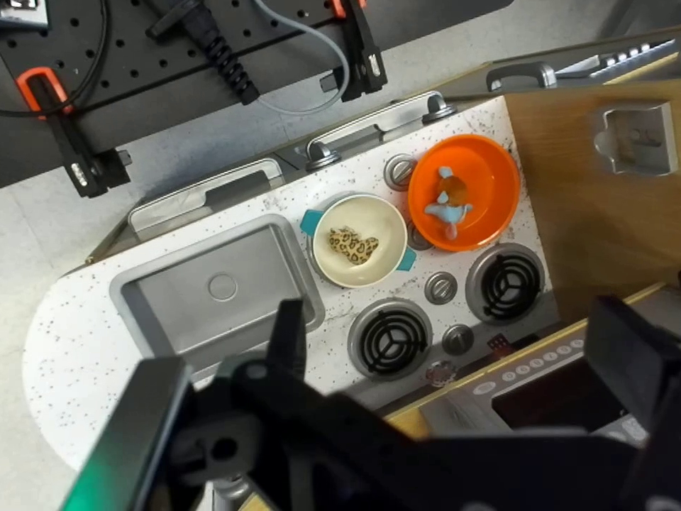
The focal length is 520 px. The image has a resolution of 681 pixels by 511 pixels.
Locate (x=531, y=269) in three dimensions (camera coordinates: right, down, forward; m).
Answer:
(0.308, 0.022, 0.826)

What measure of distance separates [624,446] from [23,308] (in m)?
1.392

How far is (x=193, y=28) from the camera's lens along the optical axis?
1.479 ft

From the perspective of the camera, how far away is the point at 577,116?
2.049ft

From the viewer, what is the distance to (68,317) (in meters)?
0.691

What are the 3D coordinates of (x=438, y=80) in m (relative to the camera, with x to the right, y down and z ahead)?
(0.246, -0.437, 1.291)

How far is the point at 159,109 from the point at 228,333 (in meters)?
0.432

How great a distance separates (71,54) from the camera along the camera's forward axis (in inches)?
17.68

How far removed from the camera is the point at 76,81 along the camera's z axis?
0.453m

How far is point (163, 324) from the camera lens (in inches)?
31.46

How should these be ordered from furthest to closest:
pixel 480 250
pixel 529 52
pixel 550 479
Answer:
1. pixel 529 52
2. pixel 480 250
3. pixel 550 479

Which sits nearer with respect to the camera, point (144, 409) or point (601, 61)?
point (144, 409)

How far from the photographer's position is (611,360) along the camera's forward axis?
14.4cm

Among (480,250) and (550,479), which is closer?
(550,479)

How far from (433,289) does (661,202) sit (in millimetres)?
341

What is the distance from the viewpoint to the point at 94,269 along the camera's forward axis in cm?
68.4

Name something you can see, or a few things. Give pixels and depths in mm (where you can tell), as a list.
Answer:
- teal band (406, 260)
- tall yellow wooden panel (617, 212): 634 mm
- white speckled countertop (76, 341): 701 mm

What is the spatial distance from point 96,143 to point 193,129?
30.91 inches
